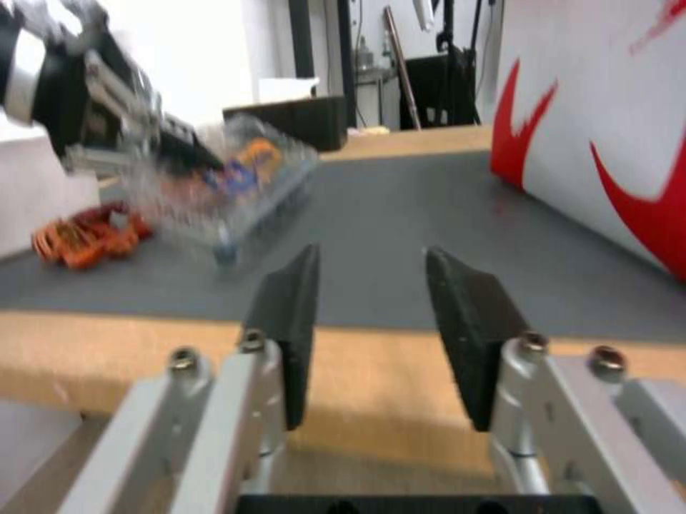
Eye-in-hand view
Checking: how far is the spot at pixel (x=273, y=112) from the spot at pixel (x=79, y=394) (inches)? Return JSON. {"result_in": 20.3}
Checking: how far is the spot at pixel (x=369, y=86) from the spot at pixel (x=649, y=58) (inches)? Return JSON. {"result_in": 66.3}
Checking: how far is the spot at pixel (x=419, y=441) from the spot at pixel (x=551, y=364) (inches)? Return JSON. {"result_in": 4.0}
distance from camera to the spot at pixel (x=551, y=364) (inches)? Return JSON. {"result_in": 2.7}
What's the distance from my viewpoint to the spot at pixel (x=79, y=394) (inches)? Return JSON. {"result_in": 8.4}
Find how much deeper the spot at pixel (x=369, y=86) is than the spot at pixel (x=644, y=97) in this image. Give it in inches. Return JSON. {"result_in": 62.1}
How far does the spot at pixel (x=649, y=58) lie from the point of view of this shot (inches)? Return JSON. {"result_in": 7.6}
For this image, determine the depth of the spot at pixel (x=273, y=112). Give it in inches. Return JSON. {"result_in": 25.7}
